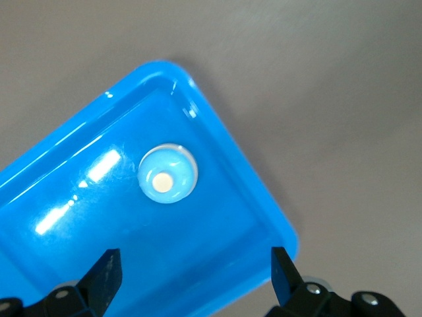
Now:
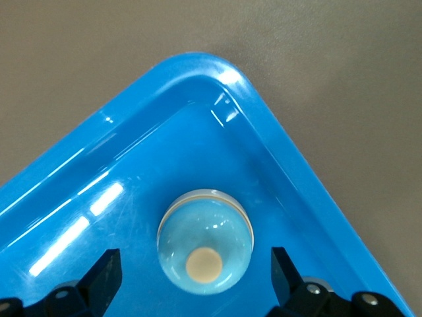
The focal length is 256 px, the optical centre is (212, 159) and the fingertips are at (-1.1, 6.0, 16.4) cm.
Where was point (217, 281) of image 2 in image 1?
[171, 193]
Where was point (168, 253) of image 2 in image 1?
[142, 175]
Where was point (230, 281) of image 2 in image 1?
[180, 194]
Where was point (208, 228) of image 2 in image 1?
[167, 163]
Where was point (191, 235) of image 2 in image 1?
[157, 166]
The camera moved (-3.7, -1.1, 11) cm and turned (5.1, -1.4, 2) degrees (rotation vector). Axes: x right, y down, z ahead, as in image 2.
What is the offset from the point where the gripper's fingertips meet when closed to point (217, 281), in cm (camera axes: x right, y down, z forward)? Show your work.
Match in image 1: (171, 193)
Lens distortion: small
With the camera's turn undone = (171, 193) rotated by (-5.1, 1.4, -2) degrees = (178, 218)
Shift in y = 218 − 281 = -63 px
Pixels from centre = 218 − 159 = 59 px
Depth = (focal length × move down − pixels from centre × move ahead) ÷ shift = (256 × (-1.1) − 59 × 11) ÷ (-63) = (-281.6 − 649) ÷ (-63) = -930.6 ÷ (-63) = 14.8 cm
Right of the camera = (x − centre x) × depth ÷ focal length = (217 − 212) × 14.8 ÷ 256 = 0.3 cm
Down from the camera = (y − centre y) × depth ÷ focal length = (281 − 159) × 14.8 ÷ 256 = 7.1 cm
Offset = (right, down, depth) − fingertips = (0.3, 7.1, 14.8) − (-1.1, 6.0, 16.4) = (1.4, 1.1, -1.6) cm
Between the fingers? yes
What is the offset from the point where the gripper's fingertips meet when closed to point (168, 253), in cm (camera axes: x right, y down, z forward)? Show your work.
Match in image 1: (142, 175)
Lens distortion: small
With the camera's turn undone = (142, 175) rotated by (-5.1, 1.4, -2) degrees = (149, 200)
Shift in y = 200 − 253 = -53 px
Pixels from centre = 200 − 159 = 41 px
Depth = (focal length × move down − pixels from centre × move ahead) ÷ shift = (256 × (-1.1) − 41 × 11) ÷ (-53) = (-281.6 − 451) ÷ (-53) = -732.6 ÷ (-53) = 13.8 cm
Right of the camera = (x − centre x) × depth ÷ focal length = (168 − 212) × 13.8 ÷ 256 = -2.4 cm
Down from the camera = (y − centre y) × depth ÷ focal length = (253 − 159) × 13.8 ÷ 256 = 5.1 cm
Offset = (right, down, depth) − fingertips = (-2.4, 5.1, 13.8) − (-1.1, 6.0, 16.4) = (-1.3, -0.9, -2.6) cm
Between the fingers? maybe
